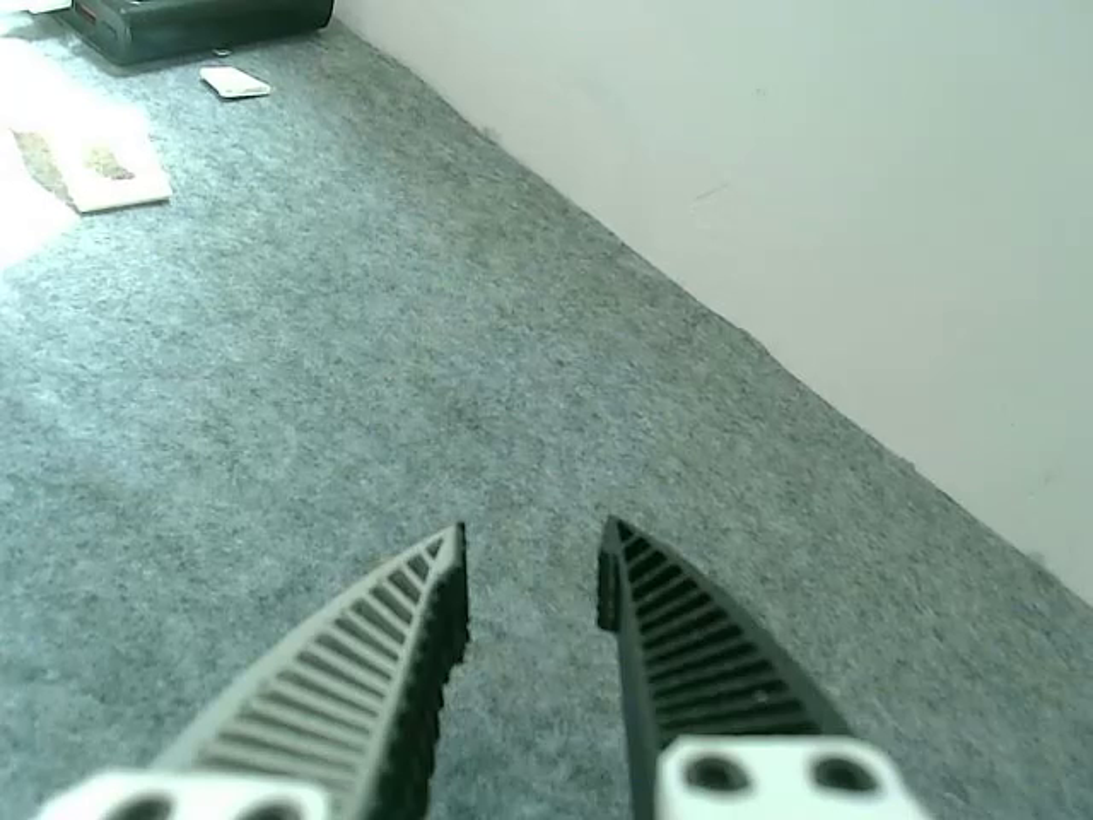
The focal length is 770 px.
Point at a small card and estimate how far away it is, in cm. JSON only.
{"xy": [234, 81], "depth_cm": 38.6}
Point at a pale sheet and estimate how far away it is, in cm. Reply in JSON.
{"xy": [96, 168], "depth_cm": 30.7}
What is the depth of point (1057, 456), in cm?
38.2
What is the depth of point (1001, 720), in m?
0.32
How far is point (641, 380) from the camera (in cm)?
36.9
